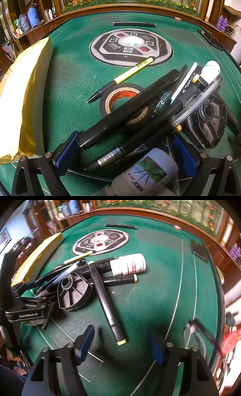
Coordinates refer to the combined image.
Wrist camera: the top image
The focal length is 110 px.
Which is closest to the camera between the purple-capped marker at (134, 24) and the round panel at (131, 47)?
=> The round panel
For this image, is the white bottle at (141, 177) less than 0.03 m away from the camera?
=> Nope
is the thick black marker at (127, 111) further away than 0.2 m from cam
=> Nope
